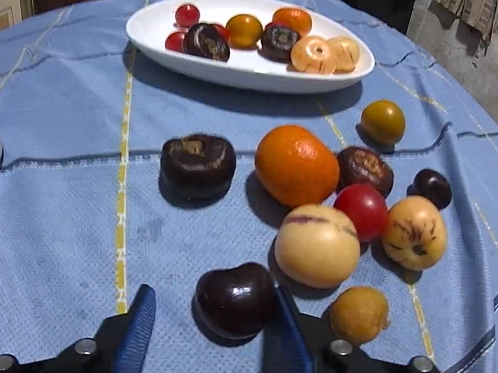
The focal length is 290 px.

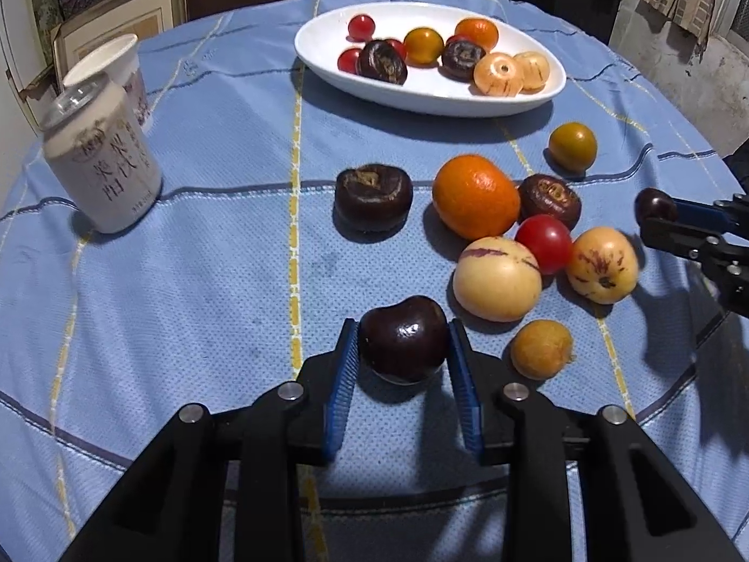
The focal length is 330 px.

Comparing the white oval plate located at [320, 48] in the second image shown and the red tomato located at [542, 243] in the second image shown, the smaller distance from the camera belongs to the red tomato.
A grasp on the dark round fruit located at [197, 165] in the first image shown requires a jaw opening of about 39 mm.
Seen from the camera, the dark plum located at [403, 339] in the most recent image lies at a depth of 108 mm.
